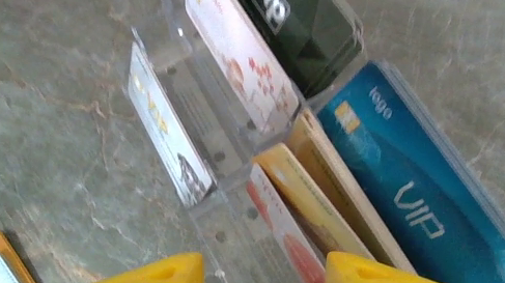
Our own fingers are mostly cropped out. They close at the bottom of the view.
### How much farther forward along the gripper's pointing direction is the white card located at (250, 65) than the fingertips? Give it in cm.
10.4 centimeters

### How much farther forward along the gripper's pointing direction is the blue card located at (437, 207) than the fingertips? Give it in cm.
4.3 centimeters

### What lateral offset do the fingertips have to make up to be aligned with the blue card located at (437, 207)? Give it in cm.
right 5.9 centimeters

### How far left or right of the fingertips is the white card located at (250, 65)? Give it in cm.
left 0.7 centimeters

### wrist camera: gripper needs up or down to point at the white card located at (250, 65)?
up

